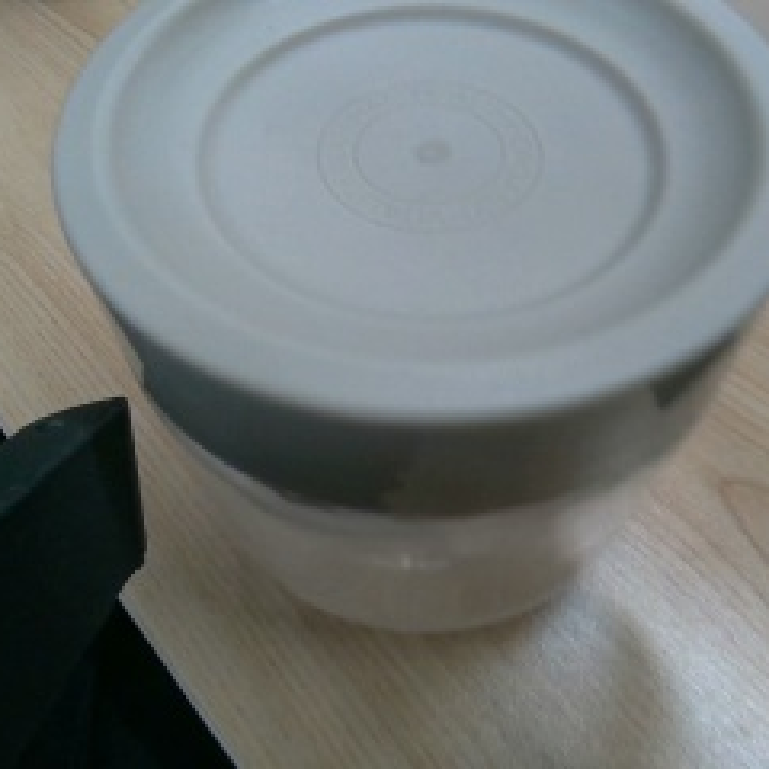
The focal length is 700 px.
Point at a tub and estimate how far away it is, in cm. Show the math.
Pixel: (434, 302)
Endpoints: (116, 315), (754, 315)
Size in pixels = 754 − 116 = 638 px
True size ≈ 5.6 cm
Depth = focal length × true size ÷ size in pixels = 700 × 5.6 ÷ 638 = 6.1 cm
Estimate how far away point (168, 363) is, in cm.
6.1
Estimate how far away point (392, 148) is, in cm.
7.9
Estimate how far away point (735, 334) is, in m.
0.062
